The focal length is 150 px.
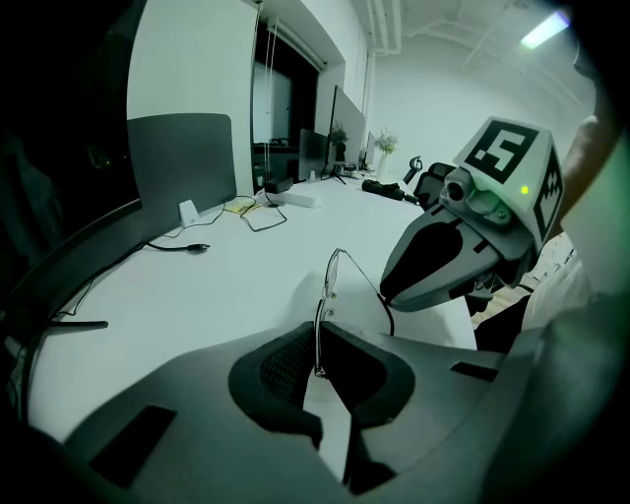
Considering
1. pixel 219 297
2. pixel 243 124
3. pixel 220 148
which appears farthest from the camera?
pixel 243 124

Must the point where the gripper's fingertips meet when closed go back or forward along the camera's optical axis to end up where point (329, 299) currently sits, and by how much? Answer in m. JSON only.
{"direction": "forward", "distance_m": 0.078}

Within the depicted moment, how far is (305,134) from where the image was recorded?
1.995ft

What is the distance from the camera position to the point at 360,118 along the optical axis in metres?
0.85

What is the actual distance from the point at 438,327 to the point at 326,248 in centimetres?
22.1

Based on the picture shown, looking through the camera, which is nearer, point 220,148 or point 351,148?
point 220,148

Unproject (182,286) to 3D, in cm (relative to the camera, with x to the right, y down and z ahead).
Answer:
(-19.9, 5.3, 17.3)

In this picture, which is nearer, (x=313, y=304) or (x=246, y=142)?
(x=313, y=304)

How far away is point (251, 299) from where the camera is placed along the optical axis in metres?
0.18

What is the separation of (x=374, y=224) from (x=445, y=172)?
151.3cm

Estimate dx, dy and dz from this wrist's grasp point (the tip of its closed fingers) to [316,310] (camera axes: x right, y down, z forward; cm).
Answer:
(-0.8, 2.0, 6.4)

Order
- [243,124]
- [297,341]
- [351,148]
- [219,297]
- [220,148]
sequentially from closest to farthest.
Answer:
[297,341], [219,297], [220,148], [243,124], [351,148]

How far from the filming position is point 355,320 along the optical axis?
16.6 centimetres

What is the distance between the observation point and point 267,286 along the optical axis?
196 mm

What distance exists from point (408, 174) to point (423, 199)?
0.57 metres

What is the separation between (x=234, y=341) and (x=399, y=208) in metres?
0.66

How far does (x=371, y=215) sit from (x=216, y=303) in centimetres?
45.4

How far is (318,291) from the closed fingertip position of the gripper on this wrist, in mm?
88

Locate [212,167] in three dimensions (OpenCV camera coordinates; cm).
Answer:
(-27.5, -22.0, 31.4)

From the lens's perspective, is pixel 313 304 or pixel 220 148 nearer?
pixel 313 304

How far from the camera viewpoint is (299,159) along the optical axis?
0.66 metres

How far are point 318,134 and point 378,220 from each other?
647mm

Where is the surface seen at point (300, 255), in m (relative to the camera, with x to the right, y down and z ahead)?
(-0.028, 0.008, 0.258)

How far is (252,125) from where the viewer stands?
57.9cm

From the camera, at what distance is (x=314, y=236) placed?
312mm

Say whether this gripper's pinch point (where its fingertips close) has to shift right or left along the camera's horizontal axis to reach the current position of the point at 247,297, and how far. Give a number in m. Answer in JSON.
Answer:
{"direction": "left", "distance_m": 0.098}

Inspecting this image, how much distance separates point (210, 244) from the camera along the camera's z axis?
10.18 inches
